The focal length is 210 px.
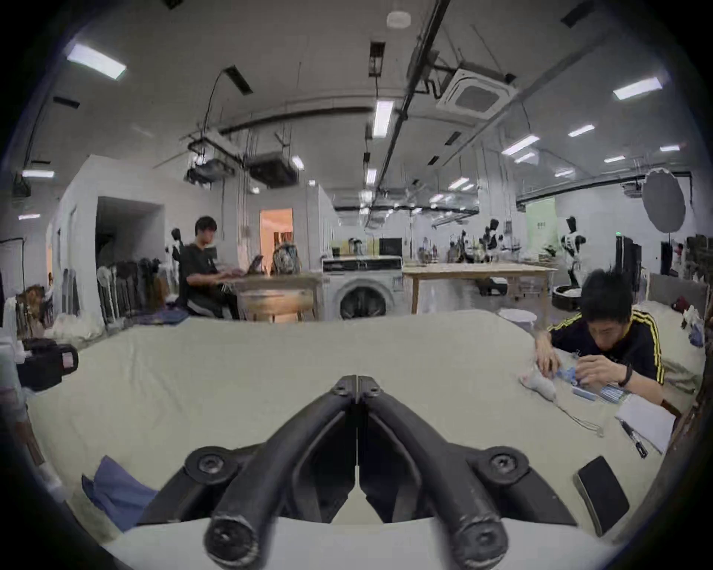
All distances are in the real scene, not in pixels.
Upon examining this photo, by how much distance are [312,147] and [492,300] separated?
7678mm

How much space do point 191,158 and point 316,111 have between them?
12.844 ft

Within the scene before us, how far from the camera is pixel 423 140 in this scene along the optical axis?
6576 millimetres

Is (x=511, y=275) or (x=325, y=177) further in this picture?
(x=325, y=177)

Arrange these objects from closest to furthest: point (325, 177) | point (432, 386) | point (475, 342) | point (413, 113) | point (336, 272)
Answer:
point (432, 386) < point (475, 342) < point (336, 272) < point (413, 113) < point (325, 177)

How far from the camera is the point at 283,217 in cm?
640.4

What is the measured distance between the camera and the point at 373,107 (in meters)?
3.12

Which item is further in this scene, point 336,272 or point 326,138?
point 326,138

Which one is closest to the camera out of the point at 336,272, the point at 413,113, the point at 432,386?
the point at 432,386

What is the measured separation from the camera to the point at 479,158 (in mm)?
5237

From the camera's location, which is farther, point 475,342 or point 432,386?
point 475,342

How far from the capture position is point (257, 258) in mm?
1727

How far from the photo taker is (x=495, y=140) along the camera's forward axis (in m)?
4.92

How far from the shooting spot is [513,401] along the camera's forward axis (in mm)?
354

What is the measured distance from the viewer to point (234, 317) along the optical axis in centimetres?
194.6

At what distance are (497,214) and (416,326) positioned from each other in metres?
6.50

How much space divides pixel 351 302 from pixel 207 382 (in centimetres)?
121.0

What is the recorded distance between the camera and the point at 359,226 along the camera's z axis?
8.42 meters

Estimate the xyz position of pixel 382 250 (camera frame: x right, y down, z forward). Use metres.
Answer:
(1.058, -1.401, 8.376)

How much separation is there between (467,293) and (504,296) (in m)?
0.95

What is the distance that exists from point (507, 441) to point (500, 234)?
4342 mm

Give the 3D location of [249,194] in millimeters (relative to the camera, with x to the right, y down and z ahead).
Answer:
(-3499, -2971, 5967)

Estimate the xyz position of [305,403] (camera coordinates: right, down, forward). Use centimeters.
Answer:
(-11.8, 27.8, 43.5)
